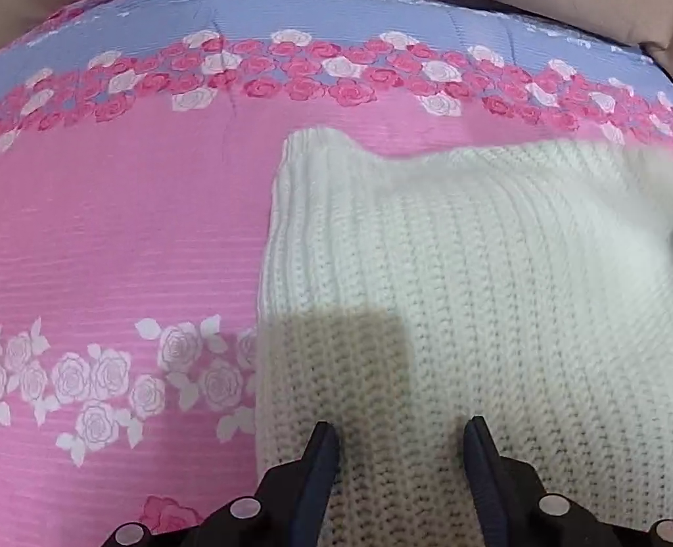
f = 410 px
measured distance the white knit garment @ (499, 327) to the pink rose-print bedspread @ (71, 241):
0.216 metres
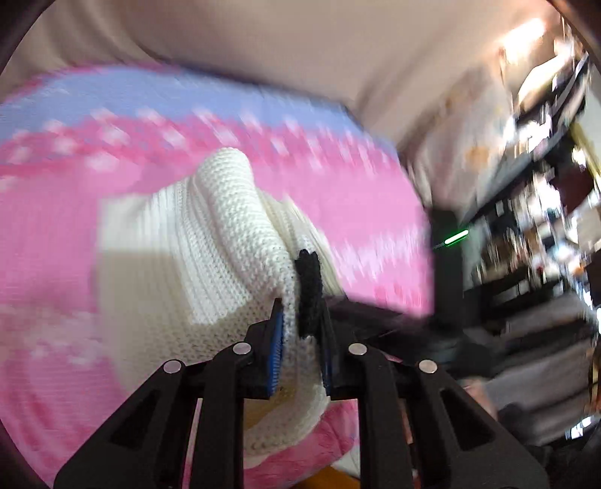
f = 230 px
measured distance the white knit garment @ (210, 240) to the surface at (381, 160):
0.554 metres
